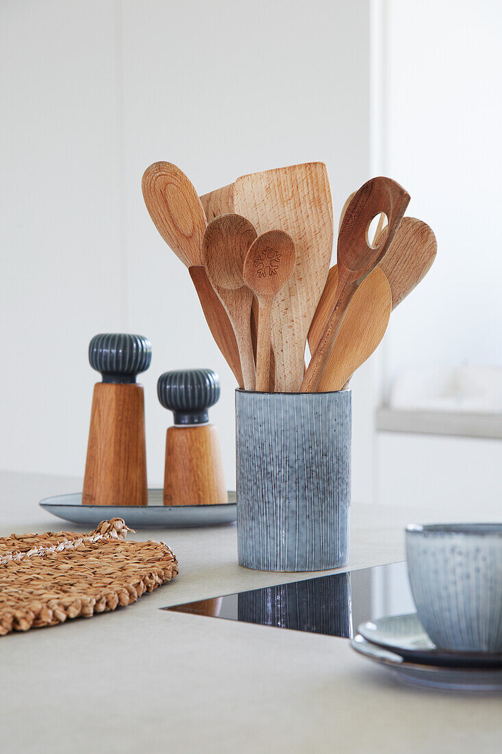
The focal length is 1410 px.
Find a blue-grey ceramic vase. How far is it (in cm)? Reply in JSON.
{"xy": [292, 479], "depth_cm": 119.1}
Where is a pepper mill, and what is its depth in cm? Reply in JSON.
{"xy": [117, 422], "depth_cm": 143.2}
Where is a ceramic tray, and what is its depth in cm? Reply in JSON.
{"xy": [142, 512], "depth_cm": 138.4}
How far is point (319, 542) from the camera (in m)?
1.20
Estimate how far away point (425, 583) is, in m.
0.92
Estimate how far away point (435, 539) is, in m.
0.91
